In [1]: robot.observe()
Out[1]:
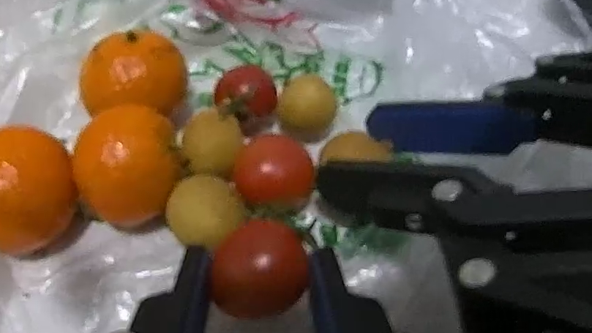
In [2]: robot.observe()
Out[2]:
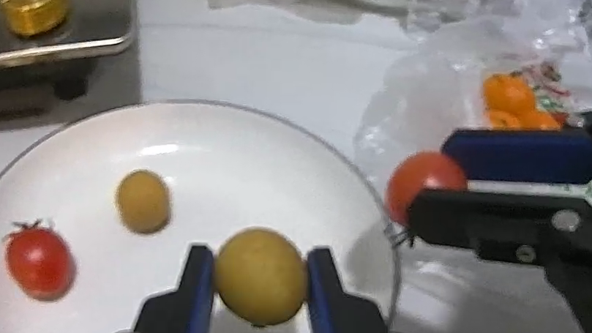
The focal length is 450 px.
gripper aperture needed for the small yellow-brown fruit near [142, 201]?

2.5 cm

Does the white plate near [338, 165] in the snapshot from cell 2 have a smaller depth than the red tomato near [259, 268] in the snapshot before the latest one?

no

